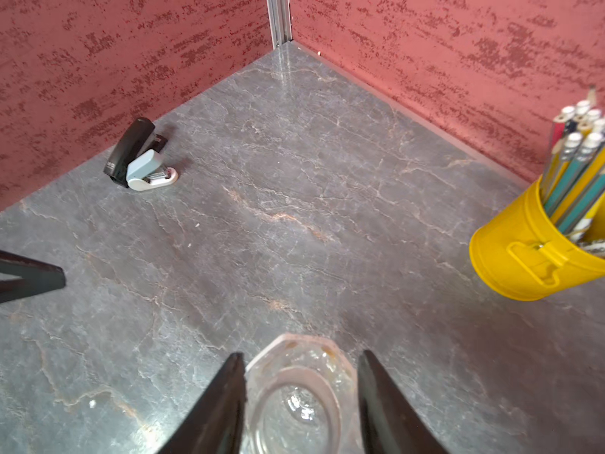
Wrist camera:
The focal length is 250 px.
Along the camera's viewing axis, the spot at column 498, row 342 is 10.8 in out.
In camera coordinates, the yellow pencil cup near column 553, row 251 has a depth of 8.3 in.
The camera depth at the spot at column 590, row 377 is 10.2 in.
Relative to the camera, the spot at column 523, row 227 sits at a depth of 9.2 in.
The spot at column 478, row 243 is at a depth of 12.0 in.
The estimated depth of the spot at column 20, row 96 from the camera is 14.3 in.
